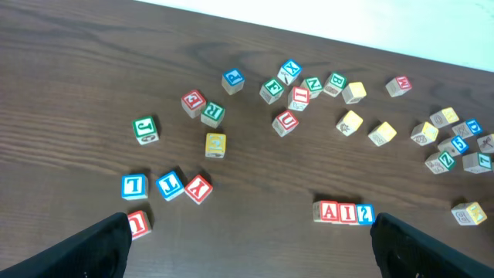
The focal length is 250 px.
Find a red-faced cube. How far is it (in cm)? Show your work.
Location: (193, 100)
Edge pixels: (185, 94), (201, 110)
Apparent size = sqrt((201 - 185)**2 + (110 - 94)**2) = 23 px
Physical size ~ 3.7 cm
Distance = focal length * physical size / apparent size = 250 * 3.7 / 23 = 40.2 cm
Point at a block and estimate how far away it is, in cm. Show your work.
Location: (134, 181)
Edge pixels: (121, 186), (147, 186)
Apparent size = 147 - 121 = 26 px
Physical size ~ 3.5 cm
Distance = focal length * physical size / apparent size = 250 * 3.5 / 26 = 33.7 cm
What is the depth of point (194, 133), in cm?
42.2
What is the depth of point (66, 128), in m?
0.388
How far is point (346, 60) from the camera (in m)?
0.542
